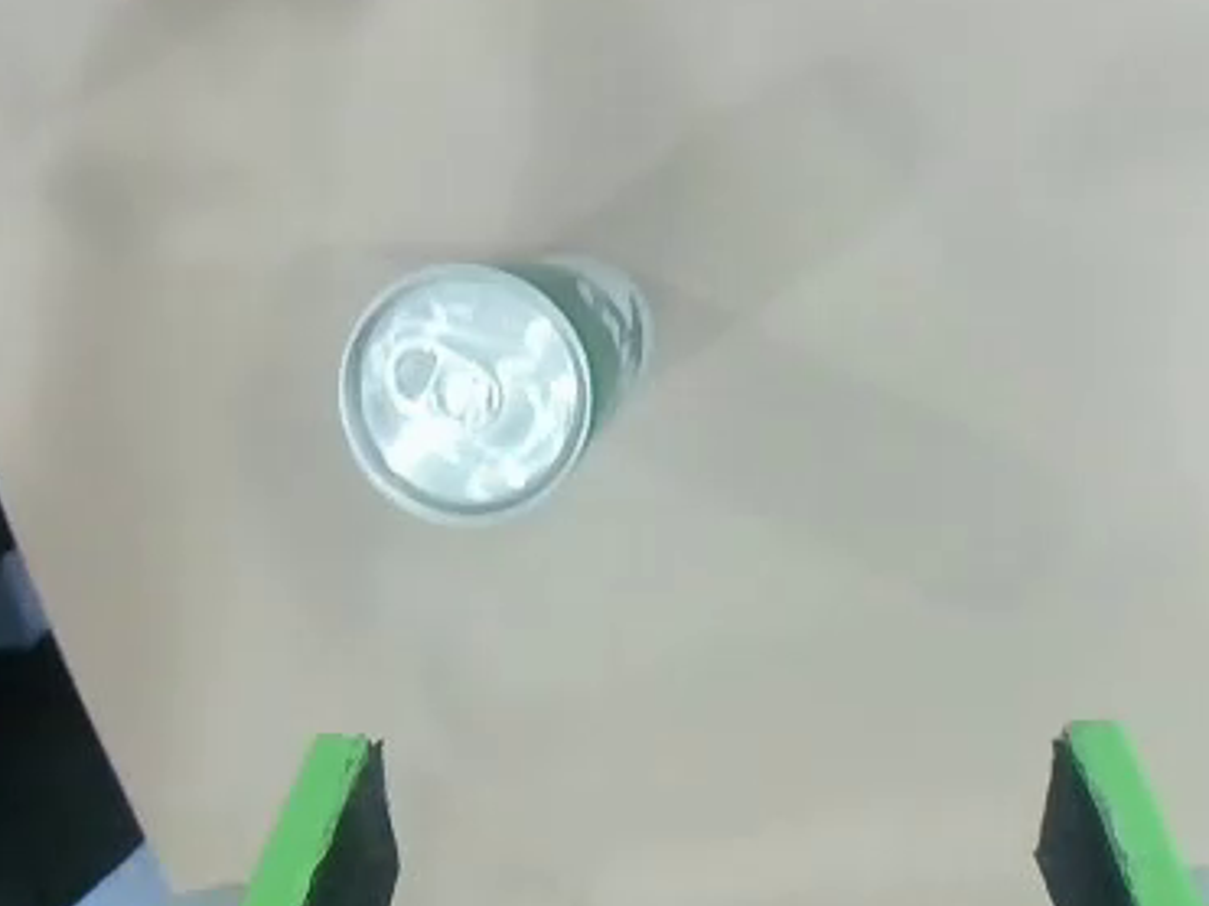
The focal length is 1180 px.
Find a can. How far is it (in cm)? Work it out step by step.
Position in the image: (483, 369)
Endpoints: (495, 265), (495, 519)
Size in pixels = 519 - 265 = 254 px
Actual size ~ 5.0 cm
Distance from the camera = focal length * actual size / size in pixels = 1180 * 5.0 / 254 = 23.2 cm
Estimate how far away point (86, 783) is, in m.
0.620
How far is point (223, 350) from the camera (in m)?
0.368
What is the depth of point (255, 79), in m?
0.350
